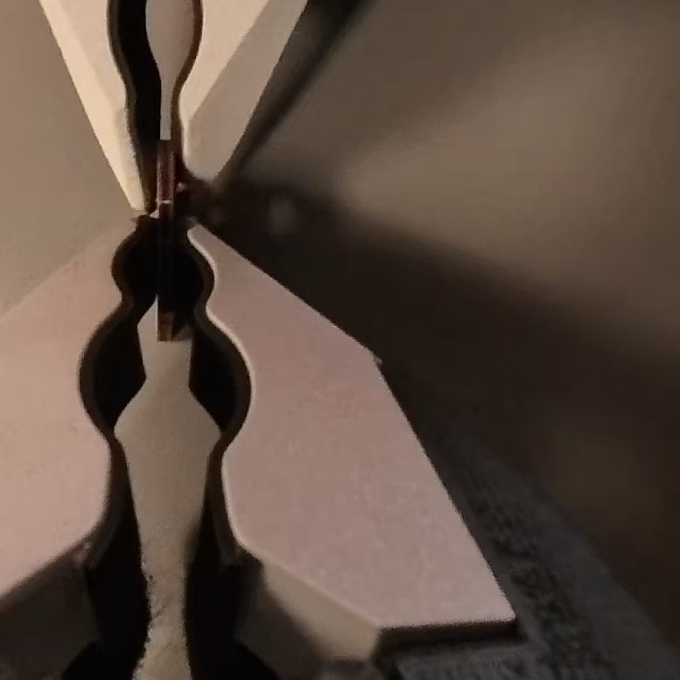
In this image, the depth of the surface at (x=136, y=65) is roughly 4.9in.
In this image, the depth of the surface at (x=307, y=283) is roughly 5.7in.
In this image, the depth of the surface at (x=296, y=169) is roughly 5.9in.
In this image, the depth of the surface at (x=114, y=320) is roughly 3.9in.
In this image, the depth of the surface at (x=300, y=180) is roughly 5.9in.
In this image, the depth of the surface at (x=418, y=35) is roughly 6.0in.
